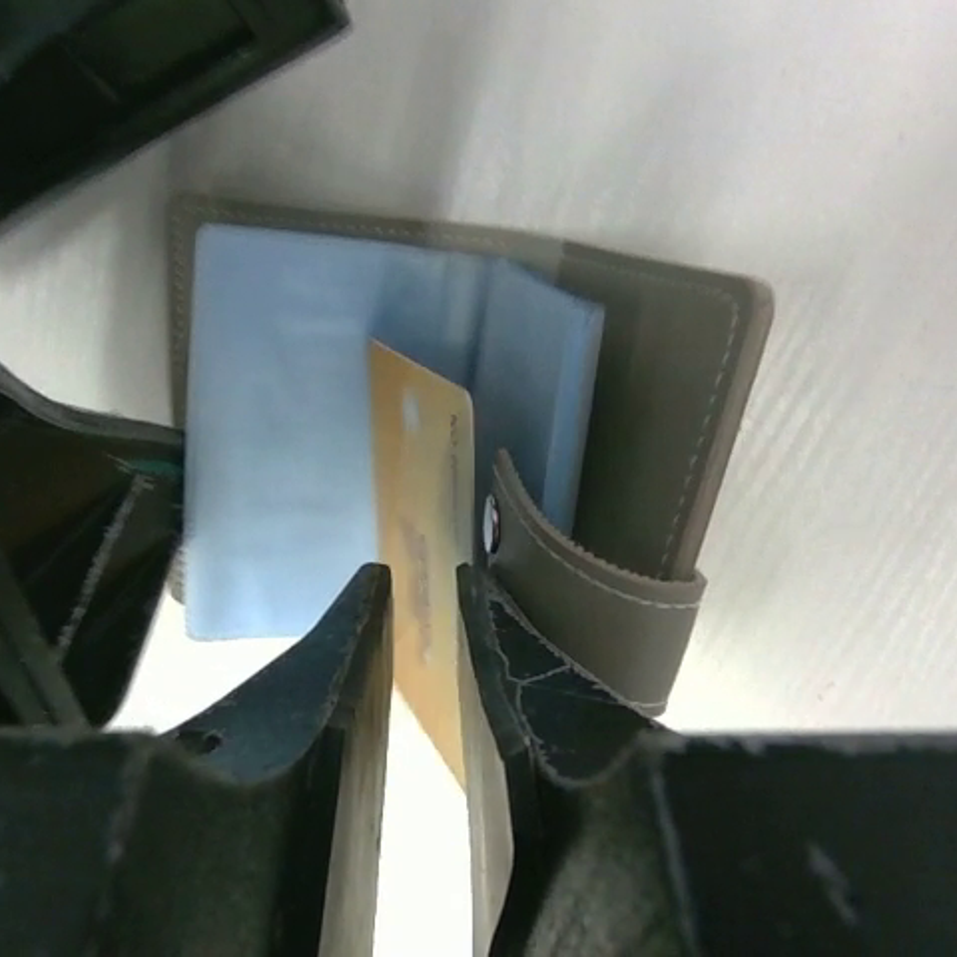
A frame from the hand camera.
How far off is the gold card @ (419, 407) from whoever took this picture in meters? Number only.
0.167

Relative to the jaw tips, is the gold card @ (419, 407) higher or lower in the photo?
higher

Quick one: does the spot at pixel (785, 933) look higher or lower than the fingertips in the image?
lower

